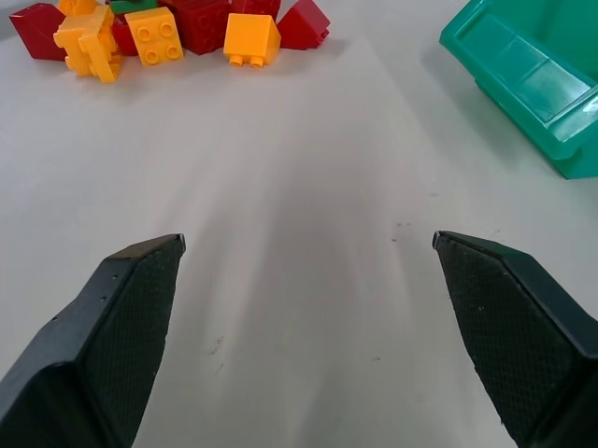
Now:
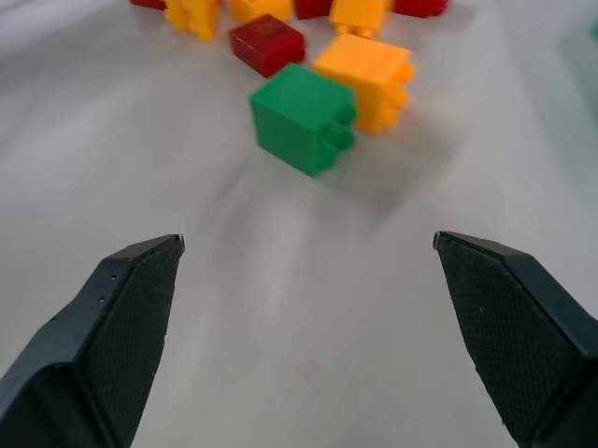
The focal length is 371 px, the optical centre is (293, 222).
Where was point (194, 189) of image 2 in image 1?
[95, 199]
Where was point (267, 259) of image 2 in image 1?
hidden
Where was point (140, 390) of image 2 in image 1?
on the gripper
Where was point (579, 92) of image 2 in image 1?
[438, 89]
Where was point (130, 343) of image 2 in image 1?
on the gripper
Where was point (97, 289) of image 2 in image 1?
on the gripper
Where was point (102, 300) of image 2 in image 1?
on the gripper
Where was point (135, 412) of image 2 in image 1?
on the gripper
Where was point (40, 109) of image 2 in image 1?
out of view
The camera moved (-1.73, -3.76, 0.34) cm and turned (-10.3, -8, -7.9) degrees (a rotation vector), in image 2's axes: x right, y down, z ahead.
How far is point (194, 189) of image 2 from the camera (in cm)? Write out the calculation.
Match in image 1: (95, 199)
Lens distortion: small
Without the rotation = (95, 199) rotated by (10.3, 8, 7.9) degrees = (161, 111)
Disparity in y = 111 − 189 = -78 px
Pixels from centre = 111 − 222 = -111 px
Depth = (focal length × move down − pixels from centre × move ahead) ÷ disparity = (371 × (-3.76) − (-111) × 0.34) ÷ (-78) = (-1394.96 − (-37.74)) ÷ (-78) = -1357.22 ÷ (-78) = 17.4 cm
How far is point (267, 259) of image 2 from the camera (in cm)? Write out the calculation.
Match in image 1: hidden, so can't triangulate
Depth ≈ 15.2 cm
